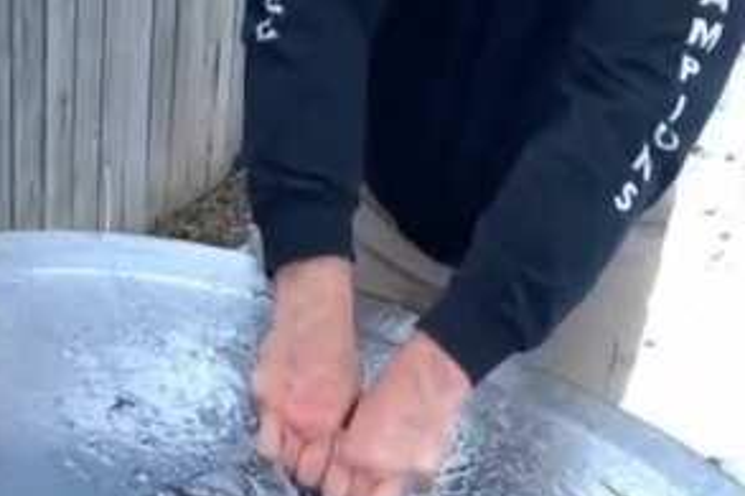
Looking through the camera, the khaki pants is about 2.77 metres away.
